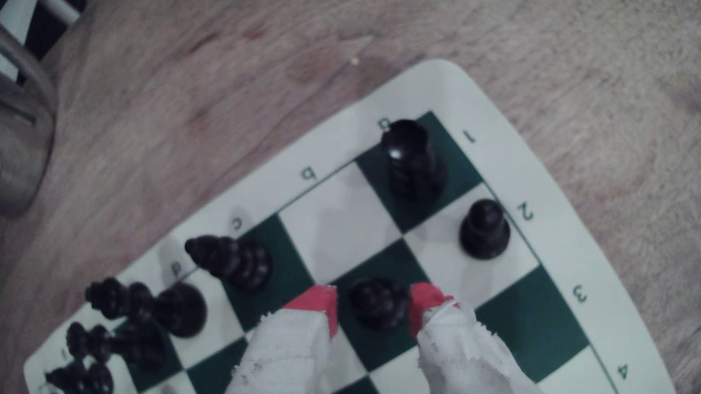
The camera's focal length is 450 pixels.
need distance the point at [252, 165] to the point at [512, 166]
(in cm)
About 10.9 cm
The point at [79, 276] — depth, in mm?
About 204 mm
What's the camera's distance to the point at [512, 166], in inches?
About 6.4 in
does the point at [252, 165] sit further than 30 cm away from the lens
No
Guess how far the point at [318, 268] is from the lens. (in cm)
About 17.0 cm
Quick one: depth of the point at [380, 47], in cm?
About 19.3 cm
